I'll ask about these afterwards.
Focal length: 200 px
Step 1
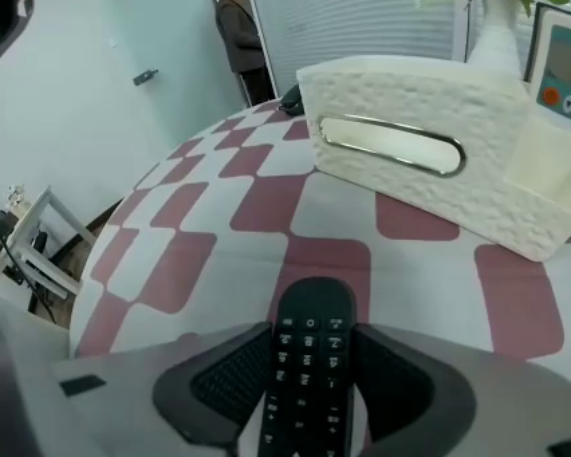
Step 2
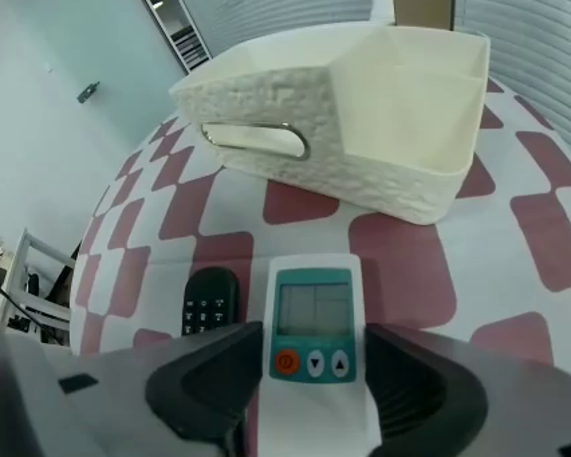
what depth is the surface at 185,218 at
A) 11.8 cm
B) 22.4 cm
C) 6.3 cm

B

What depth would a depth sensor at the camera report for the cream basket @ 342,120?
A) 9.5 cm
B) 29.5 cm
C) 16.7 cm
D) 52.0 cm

A

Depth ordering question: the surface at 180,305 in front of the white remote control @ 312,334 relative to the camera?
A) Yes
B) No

B

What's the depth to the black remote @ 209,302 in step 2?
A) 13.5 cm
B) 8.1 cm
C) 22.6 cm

A

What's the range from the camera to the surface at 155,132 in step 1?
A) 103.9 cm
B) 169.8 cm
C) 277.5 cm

B

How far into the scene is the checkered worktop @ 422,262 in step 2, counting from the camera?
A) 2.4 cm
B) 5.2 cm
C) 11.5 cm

C

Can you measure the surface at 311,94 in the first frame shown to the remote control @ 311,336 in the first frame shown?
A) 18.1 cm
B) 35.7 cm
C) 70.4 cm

A

